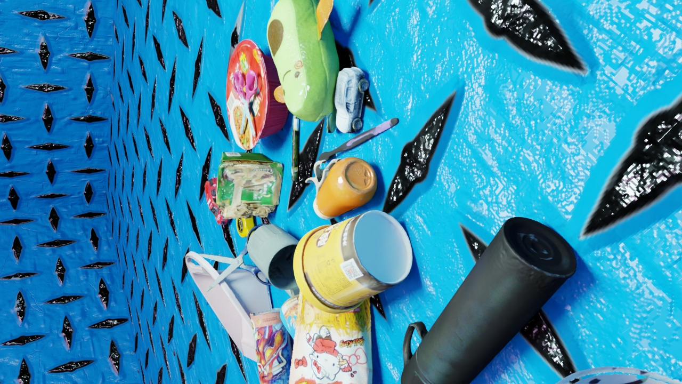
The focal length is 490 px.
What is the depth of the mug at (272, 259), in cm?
85.4
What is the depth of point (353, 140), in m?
0.678
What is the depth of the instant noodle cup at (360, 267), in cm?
61.8
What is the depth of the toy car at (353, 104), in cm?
67.1
